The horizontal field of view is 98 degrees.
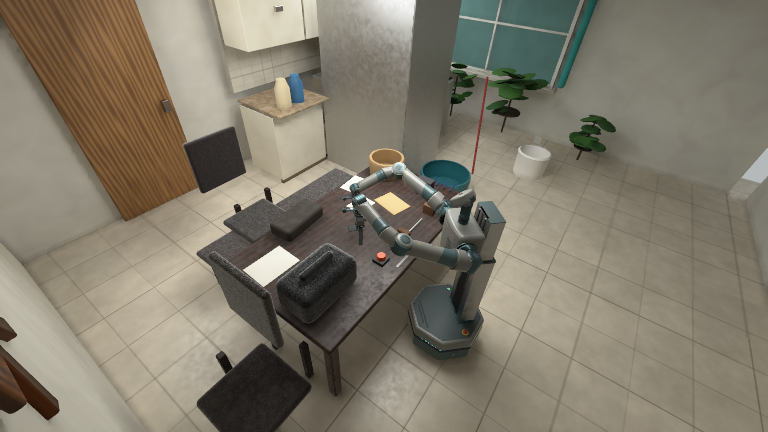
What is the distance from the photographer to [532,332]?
110.02 inches

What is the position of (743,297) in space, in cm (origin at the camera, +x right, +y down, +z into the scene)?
(343.3, 77.8, 318.3)

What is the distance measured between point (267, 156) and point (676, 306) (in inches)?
180.09

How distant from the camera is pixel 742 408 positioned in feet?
7.88

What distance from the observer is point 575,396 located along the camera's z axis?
7.915ft

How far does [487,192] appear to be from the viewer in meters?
4.33

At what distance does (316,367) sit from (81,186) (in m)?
2.91

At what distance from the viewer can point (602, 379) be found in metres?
2.52

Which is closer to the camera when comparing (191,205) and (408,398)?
(408,398)

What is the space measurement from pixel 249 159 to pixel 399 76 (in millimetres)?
2501

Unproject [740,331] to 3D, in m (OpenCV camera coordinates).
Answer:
(3.094, 1.002, 2.893)

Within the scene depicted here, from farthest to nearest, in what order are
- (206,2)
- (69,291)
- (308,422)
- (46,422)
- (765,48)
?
(765,48)
(206,2)
(69,291)
(308,422)
(46,422)

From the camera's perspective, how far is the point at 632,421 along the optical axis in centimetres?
230.2

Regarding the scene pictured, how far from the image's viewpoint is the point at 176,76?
351.8cm

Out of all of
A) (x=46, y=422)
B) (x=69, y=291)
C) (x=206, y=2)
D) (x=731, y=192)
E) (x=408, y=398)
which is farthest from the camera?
(x=731, y=192)

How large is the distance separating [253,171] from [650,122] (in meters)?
5.50

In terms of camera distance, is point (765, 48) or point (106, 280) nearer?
point (106, 280)

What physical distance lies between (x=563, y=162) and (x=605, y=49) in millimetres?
1567

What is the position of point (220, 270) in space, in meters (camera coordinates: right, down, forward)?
(-0.850, 0.283, 1.733)

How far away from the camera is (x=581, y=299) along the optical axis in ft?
10.10

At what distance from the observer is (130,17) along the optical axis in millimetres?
2928

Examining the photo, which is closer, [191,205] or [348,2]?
[348,2]

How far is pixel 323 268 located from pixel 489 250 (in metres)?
1.02
